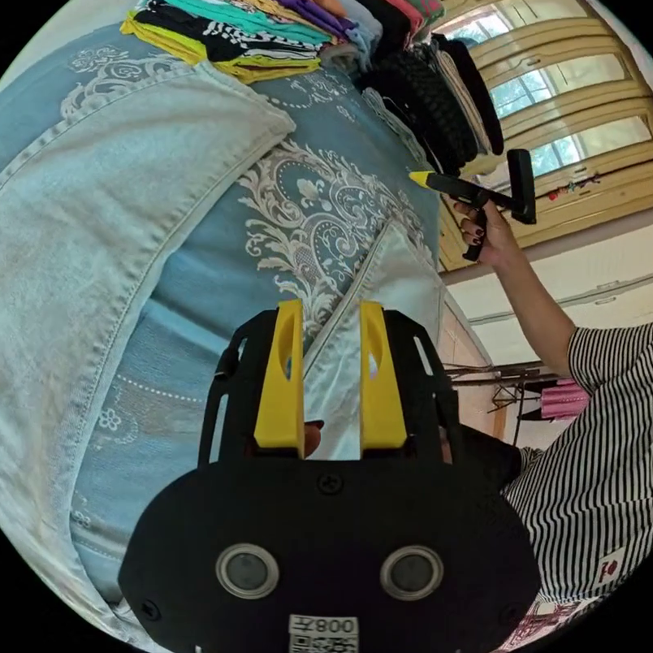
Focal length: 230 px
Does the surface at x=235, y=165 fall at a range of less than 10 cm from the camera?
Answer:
no
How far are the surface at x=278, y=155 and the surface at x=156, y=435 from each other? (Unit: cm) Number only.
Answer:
37.7
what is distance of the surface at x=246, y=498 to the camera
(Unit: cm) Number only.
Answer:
4.6
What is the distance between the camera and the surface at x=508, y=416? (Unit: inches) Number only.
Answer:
101.2
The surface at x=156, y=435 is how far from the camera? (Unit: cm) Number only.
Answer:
15.7
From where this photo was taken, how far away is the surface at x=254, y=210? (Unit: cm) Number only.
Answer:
24.5
